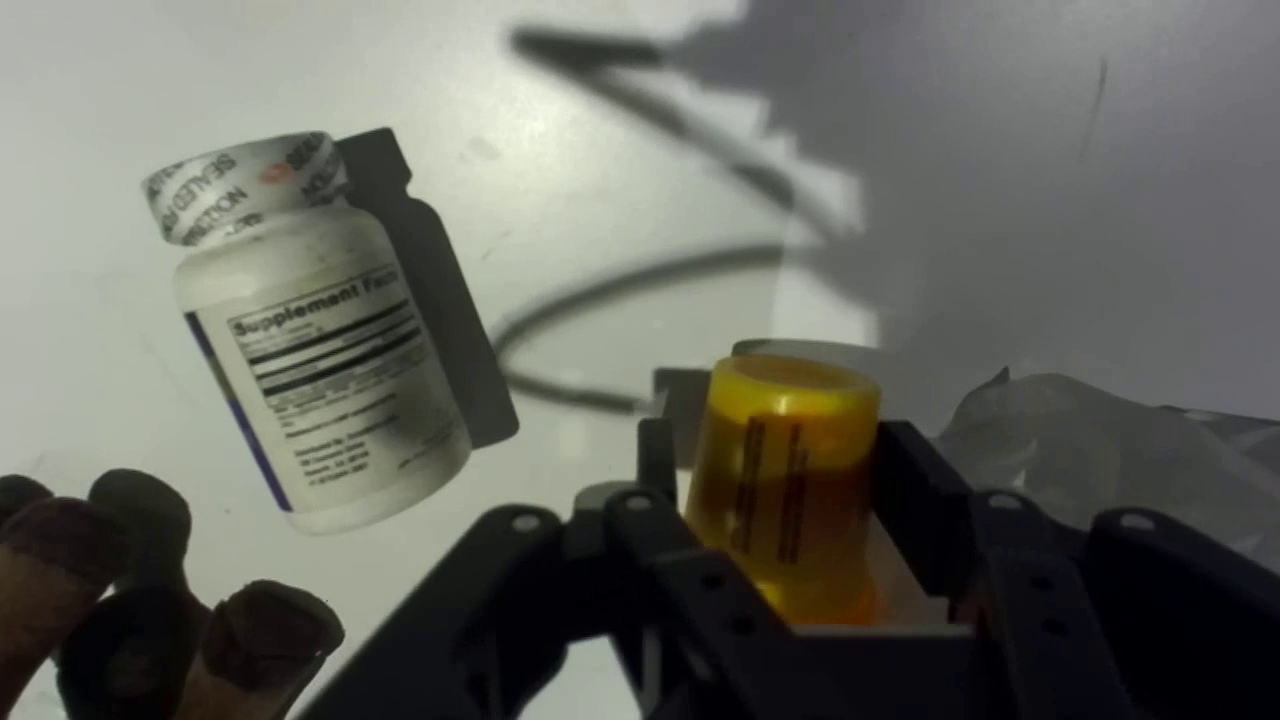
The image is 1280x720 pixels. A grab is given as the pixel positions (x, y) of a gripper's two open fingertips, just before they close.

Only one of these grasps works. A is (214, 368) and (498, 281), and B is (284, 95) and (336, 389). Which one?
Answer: A

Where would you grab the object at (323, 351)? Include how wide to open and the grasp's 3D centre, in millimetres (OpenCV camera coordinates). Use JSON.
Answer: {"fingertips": [[140, 249], [494, 207]], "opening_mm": 90, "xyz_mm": [-77, -31, 171]}

